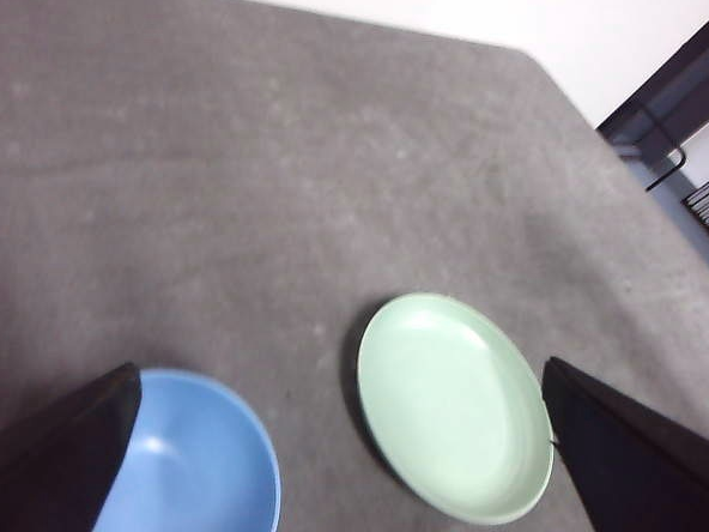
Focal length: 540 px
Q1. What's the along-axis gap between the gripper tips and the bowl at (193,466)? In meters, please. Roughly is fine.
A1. Looks like 0.18 meters.

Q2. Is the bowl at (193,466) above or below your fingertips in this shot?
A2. In the shot, the bowl at (193,466) is below the fingertips.

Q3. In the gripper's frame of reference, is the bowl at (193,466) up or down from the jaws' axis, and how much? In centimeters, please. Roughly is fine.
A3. It's 19 centimeters down.

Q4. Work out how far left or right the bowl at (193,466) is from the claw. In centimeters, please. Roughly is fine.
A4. It's 10 centimeters to the left.

